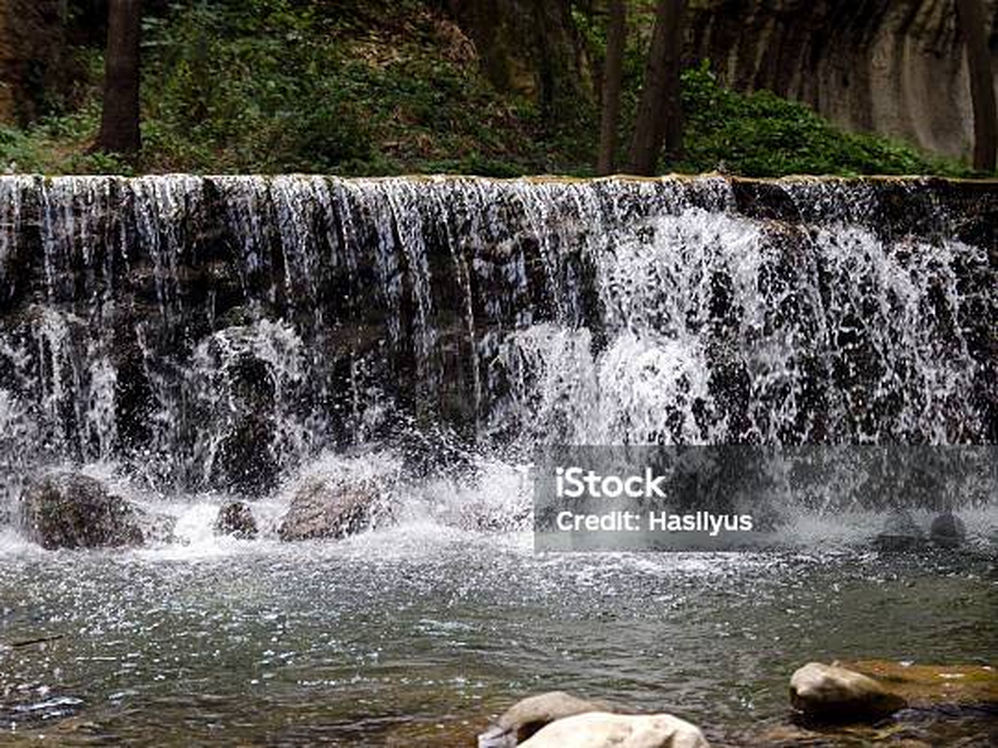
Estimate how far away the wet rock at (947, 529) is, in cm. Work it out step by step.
Endpoints: (929, 529), (965, 529)
Physical size ≈ 29.6 cm
Size in pixels = 965 - 929 = 36 px
Focal length ≈ 1370 px
Depth = focal length × physical size / size in pixels = 1370 × 29.6 / 36 = 1126.4 cm
